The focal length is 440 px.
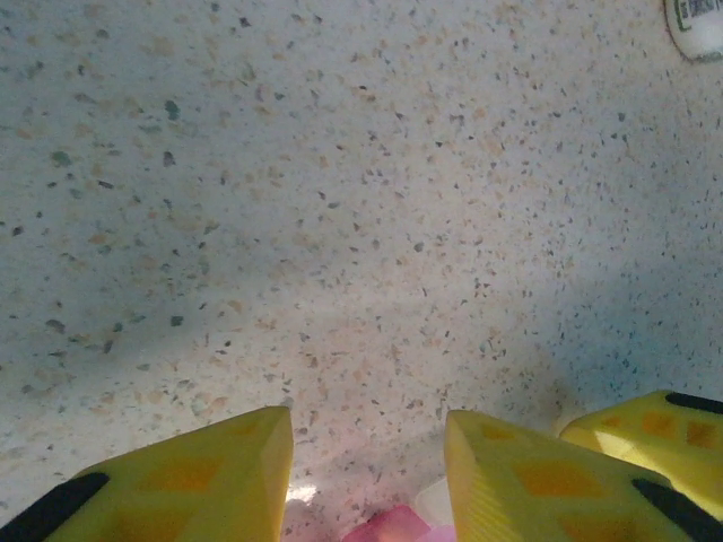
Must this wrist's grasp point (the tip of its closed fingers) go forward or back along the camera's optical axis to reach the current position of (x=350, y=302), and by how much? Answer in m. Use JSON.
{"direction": "forward", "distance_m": 0.039}

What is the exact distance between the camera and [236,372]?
119 millimetres

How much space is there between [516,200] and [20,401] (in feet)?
0.509

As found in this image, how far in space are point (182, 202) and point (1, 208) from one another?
1.44 inches

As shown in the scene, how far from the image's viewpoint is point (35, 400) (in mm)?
100

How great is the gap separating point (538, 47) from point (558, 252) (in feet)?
0.245

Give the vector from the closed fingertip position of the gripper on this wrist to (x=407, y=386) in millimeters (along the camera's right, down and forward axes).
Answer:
(14, 4, 51)

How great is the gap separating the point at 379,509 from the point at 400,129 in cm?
12.2

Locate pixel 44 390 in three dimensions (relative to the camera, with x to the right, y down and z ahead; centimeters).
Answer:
(-7.3, 2.8, 10.0)

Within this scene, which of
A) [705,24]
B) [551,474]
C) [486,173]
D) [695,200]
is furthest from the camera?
[695,200]

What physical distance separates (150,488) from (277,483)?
2.6cm

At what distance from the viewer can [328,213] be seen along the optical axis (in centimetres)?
12.7

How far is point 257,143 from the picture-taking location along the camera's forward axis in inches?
4.57

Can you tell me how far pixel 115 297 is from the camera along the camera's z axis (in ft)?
0.344

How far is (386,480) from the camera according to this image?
0.143 metres

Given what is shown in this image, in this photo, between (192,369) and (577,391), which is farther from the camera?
(577,391)

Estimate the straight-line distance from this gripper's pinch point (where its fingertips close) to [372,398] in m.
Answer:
0.046

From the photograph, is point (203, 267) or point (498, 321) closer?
point (203, 267)

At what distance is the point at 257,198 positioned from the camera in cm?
11.7

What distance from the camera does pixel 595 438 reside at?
0.160m

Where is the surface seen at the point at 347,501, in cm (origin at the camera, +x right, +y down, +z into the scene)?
(-0.4, 7.3, 13.8)

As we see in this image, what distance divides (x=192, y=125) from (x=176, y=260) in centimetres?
3.4

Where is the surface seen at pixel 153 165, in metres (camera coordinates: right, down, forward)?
(-0.050, -0.025, 0.106)

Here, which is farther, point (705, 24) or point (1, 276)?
point (705, 24)

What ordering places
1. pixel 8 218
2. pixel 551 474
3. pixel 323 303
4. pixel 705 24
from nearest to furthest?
pixel 551 474 < pixel 8 218 < pixel 323 303 < pixel 705 24

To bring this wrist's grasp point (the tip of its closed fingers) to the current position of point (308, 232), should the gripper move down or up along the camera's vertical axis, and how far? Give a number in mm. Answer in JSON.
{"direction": "up", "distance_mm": 45}

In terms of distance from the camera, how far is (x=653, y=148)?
0.189 metres
